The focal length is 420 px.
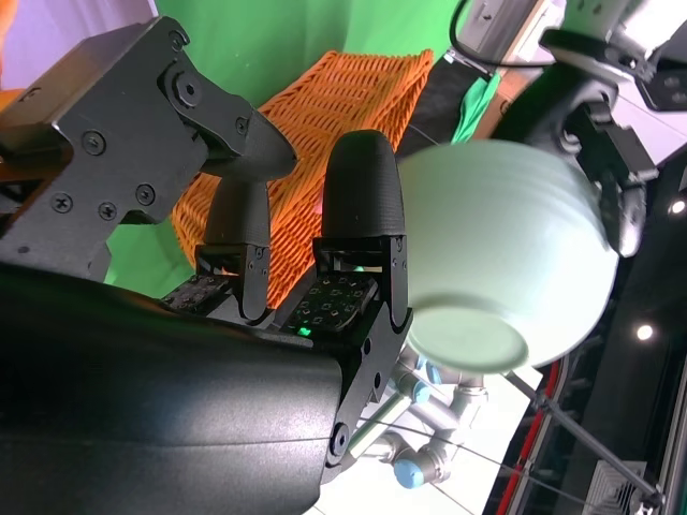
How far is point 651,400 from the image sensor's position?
2.869 meters

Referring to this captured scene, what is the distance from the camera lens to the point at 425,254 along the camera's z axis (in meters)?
0.291

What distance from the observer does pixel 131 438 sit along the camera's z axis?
6.2cm

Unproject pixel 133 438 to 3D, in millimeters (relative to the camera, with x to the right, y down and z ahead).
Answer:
(-33, 28, 63)

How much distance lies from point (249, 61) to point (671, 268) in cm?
433.8

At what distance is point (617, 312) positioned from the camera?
374.9 cm

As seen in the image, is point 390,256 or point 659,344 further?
point 659,344

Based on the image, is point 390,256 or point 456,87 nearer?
point 390,256

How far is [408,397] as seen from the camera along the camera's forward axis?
58.26 inches

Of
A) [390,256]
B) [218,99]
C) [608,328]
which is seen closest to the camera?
[218,99]

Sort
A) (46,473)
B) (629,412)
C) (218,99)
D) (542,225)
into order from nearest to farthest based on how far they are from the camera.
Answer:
(46,473) → (218,99) → (542,225) → (629,412)

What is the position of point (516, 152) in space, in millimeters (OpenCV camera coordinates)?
(117, -72, 289)

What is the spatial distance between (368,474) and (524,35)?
6.818 ft

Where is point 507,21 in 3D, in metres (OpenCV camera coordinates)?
(0.745, -1.104, 1.938)

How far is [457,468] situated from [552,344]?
1.829 metres

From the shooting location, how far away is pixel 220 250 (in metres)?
0.178

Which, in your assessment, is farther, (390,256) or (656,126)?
(656,126)

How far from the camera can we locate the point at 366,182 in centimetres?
14.5

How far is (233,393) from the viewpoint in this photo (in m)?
0.077

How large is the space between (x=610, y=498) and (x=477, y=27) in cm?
291.9

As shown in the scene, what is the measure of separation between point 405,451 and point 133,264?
1.611m

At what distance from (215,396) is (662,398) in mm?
3615

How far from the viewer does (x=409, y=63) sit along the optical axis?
0.359 meters
